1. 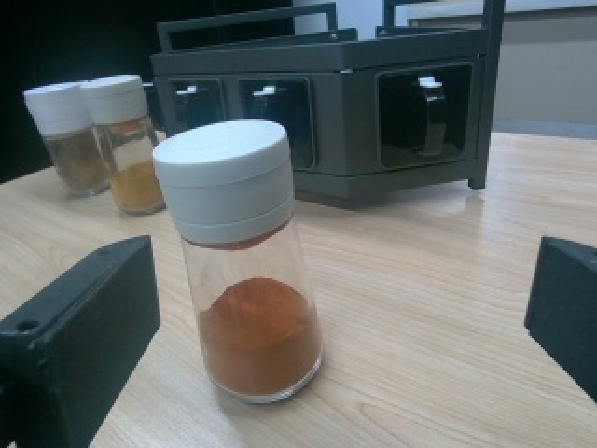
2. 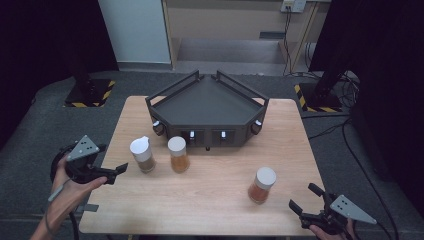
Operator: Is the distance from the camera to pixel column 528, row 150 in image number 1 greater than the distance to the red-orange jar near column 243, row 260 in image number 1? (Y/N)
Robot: Y
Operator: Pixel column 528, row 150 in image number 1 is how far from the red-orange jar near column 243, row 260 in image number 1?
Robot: approximately 496 mm
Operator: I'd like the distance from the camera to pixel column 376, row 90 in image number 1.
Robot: approximately 369 mm
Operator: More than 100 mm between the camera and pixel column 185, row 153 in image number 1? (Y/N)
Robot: Y
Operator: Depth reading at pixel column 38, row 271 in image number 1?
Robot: approximately 398 mm
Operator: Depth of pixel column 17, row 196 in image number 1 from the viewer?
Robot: approximately 611 mm
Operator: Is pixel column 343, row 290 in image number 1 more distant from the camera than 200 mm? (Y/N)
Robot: Y
